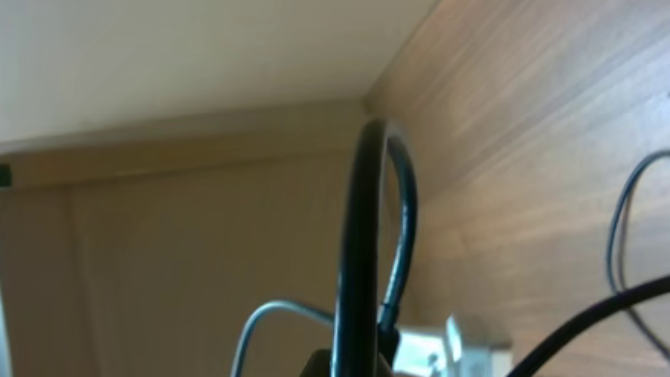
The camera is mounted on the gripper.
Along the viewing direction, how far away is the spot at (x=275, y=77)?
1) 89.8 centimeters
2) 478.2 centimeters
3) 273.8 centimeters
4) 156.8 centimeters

1) 89.8 centimeters

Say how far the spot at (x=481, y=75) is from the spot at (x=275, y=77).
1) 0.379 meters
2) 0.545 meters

1) 0.379 meters

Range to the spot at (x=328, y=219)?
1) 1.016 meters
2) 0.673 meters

1) 1.016 meters

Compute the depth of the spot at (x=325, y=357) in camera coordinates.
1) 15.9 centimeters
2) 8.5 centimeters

2) 8.5 centimeters

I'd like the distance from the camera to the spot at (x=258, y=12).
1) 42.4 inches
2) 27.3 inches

2) 27.3 inches

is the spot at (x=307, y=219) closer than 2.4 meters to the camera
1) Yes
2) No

1) Yes

